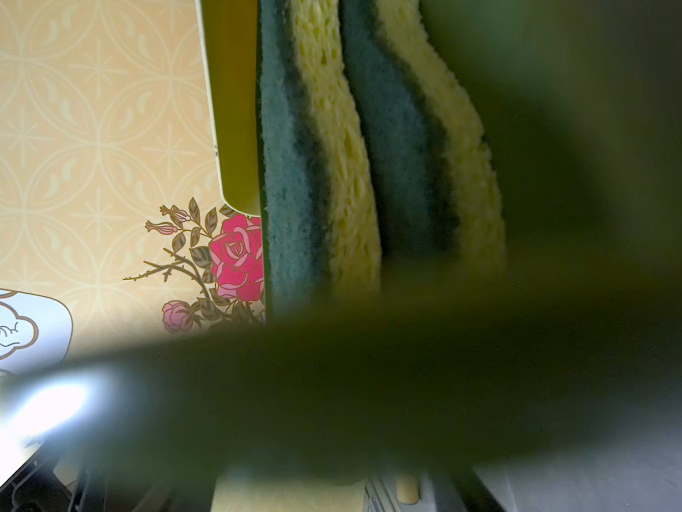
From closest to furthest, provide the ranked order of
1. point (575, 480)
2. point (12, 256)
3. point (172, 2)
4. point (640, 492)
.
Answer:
point (640, 492) < point (575, 480) < point (12, 256) < point (172, 2)

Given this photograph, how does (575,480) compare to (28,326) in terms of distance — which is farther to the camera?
(28,326)

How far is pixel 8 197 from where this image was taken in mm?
448

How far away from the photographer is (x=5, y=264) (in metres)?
0.45

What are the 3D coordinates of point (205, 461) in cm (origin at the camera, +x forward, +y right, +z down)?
(6.6, -2.7, 3.8)

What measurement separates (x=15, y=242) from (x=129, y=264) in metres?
0.15

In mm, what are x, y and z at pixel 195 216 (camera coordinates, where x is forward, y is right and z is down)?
(521, -224, -56)

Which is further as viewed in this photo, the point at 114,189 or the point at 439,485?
the point at 114,189

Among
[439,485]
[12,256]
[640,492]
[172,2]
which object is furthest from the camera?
[172,2]

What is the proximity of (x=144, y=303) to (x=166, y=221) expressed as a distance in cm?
12.2

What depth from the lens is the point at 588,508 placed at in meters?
0.22

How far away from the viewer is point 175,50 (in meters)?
0.50

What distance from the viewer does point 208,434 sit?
0.07 metres

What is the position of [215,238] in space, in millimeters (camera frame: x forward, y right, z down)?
(531, -197, -25)

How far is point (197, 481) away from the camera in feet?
0.27

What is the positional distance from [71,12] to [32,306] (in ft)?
1.27

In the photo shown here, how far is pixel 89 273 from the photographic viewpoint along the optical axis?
0.48 m

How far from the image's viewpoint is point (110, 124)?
48.2 cm

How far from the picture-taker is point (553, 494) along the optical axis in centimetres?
24.3

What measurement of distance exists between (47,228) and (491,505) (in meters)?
0.60

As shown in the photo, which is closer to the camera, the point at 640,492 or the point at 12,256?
the point at 640,492

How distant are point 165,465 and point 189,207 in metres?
0.50

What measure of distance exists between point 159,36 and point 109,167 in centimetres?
19.3
